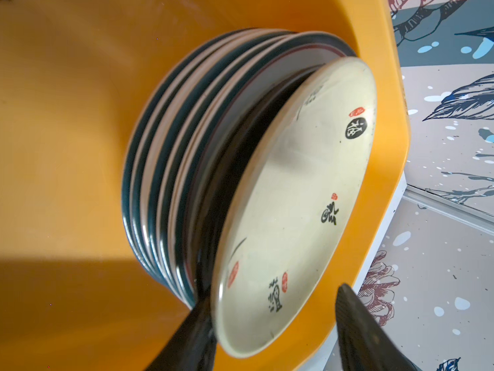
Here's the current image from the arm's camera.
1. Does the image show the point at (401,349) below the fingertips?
yes
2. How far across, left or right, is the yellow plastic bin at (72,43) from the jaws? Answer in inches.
left by 3 in
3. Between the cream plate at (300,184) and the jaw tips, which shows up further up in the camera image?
the cream plate at (300,184)
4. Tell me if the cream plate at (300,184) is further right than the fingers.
yes
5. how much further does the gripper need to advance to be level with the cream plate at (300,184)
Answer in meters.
0.04 m
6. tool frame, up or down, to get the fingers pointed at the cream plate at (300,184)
up
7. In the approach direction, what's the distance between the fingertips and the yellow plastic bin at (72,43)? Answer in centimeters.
4 cm
